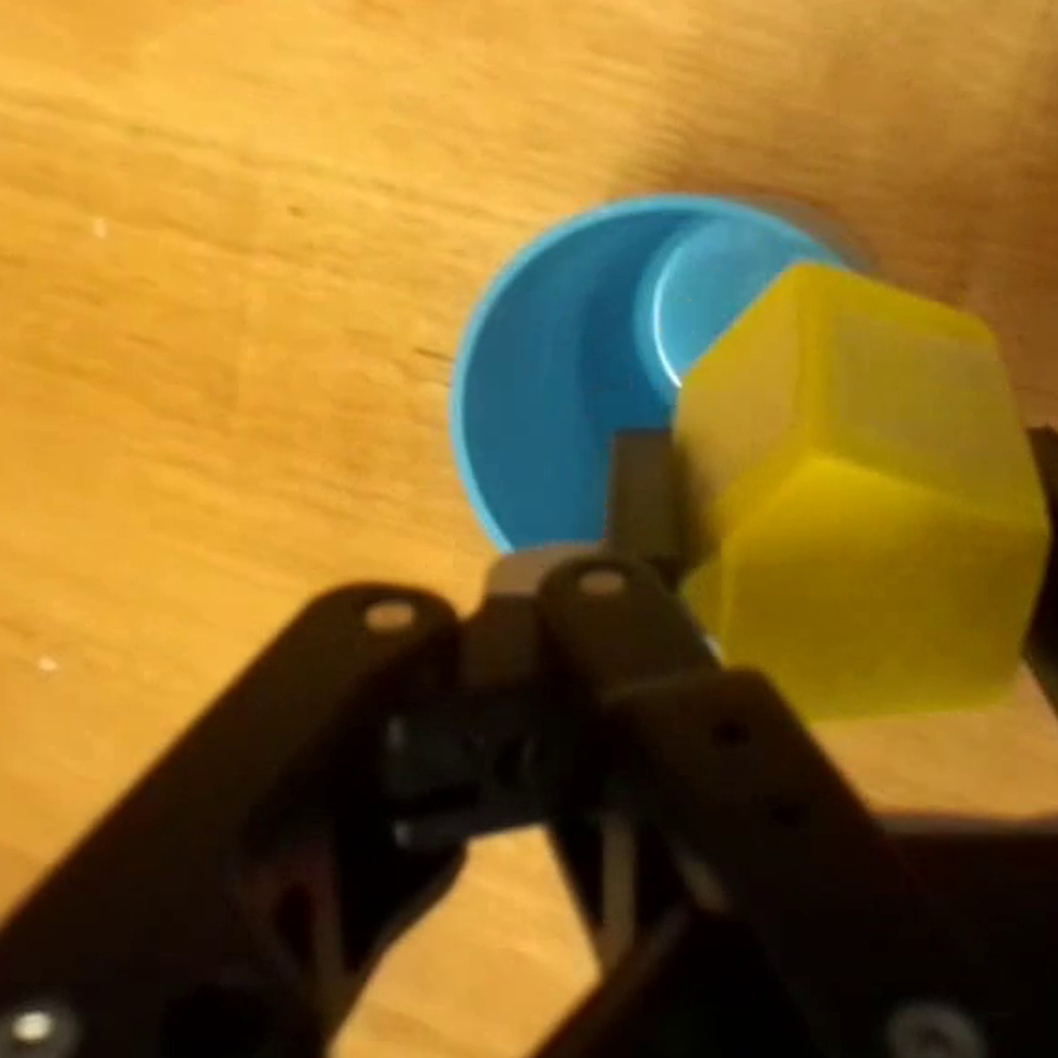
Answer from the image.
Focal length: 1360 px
What's the minimum gripper opening that fits around the cube-like yellow block at x=862, y=472?
[A] 0.06 metres [B] 0.04 metres
B
The cube-like yellow block at x=862, y=472, length end to end?
[A] 0.05 metres [B] 0.15 metres [C] 0.25 metres [D] 0.09 metres
A
Can you tell how far the cube-like yellow block at x=862, y=472 is from the camera?
[A] 0.14 metres [B] 0.03 metres [C] 0.07 metres
A
